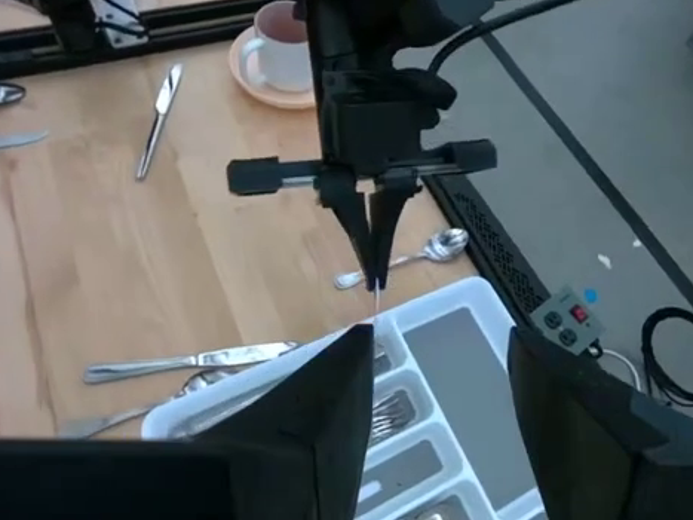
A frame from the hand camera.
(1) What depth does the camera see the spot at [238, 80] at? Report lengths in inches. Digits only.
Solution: 28.4
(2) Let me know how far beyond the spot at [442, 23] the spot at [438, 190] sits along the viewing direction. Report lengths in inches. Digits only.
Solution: 15.5
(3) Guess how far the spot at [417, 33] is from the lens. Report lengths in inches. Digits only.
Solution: 10.6
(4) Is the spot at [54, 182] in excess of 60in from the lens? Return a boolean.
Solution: False
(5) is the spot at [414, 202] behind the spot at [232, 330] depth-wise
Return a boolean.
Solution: True
